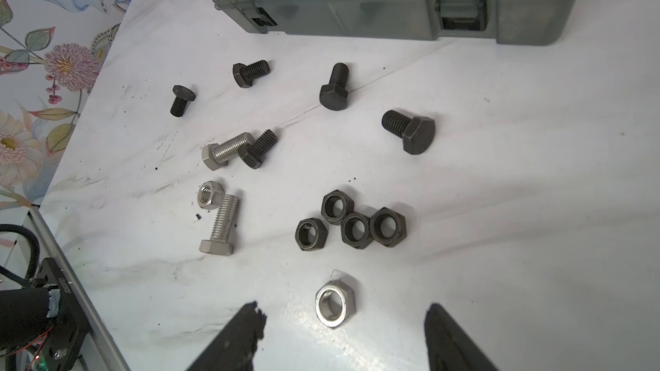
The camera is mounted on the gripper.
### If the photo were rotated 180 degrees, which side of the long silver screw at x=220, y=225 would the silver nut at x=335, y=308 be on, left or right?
left

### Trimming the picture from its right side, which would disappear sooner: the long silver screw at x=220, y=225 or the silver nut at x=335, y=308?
the silver nut

